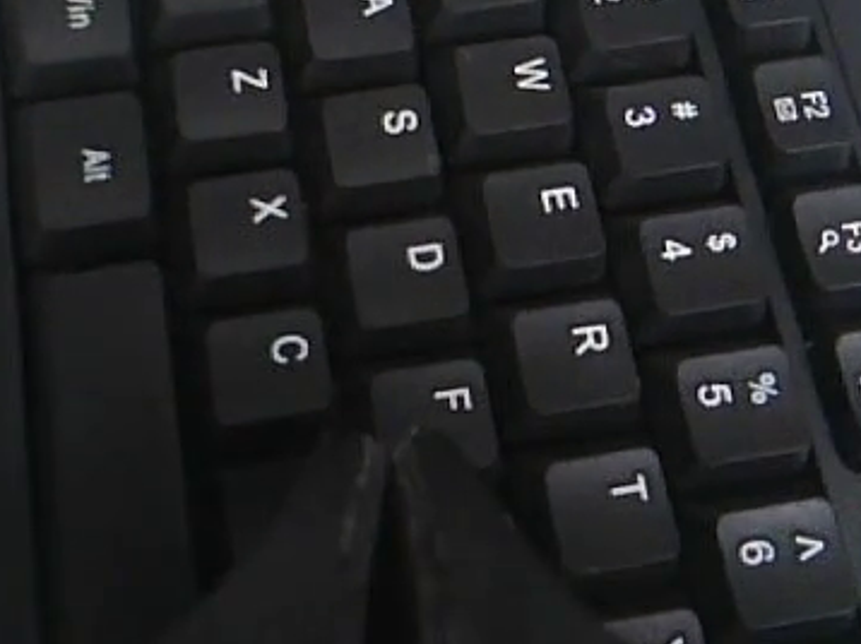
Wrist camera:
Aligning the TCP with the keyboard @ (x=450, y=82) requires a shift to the right.
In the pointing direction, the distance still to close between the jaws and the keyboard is six centimetres.
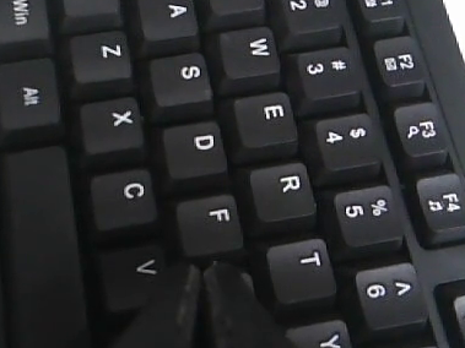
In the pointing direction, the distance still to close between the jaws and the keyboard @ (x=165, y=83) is five centimetres.
